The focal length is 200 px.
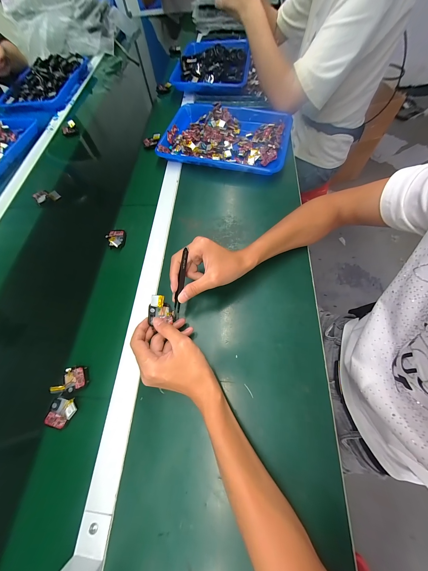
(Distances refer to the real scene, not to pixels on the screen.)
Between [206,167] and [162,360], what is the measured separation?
0.490 meters

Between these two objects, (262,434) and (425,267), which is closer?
(425,267)

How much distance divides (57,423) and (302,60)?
91.4cm

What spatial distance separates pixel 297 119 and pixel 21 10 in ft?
3.813

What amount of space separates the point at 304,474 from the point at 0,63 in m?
1.281

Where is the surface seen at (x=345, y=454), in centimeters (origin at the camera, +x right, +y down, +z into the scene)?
(28.4, 36.7, 42.5)

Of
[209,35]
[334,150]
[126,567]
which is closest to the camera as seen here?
[126,567]

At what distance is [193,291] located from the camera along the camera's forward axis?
0.999ft

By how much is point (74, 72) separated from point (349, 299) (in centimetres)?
158.6

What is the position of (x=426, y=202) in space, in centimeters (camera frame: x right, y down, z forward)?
(26.4, -10.2, 24.3)

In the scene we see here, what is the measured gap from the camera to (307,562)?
19.4cm

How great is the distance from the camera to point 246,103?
0.620m

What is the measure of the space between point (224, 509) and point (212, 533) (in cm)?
2.6

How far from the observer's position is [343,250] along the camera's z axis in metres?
1.181

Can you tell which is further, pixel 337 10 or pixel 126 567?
pixel 337 10

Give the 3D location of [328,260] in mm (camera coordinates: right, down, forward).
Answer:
(679, -149, 1159)

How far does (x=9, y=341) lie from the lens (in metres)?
0.893

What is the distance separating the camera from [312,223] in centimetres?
35.4

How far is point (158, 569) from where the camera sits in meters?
0.235

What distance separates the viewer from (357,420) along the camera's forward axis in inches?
15.32

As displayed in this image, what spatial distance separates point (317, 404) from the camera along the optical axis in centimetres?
29.2

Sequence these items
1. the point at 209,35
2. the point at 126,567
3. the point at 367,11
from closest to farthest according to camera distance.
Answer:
the point at 126,567, the point at 367,11, the point at 209,35

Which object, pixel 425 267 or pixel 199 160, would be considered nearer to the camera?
pixel 425 267
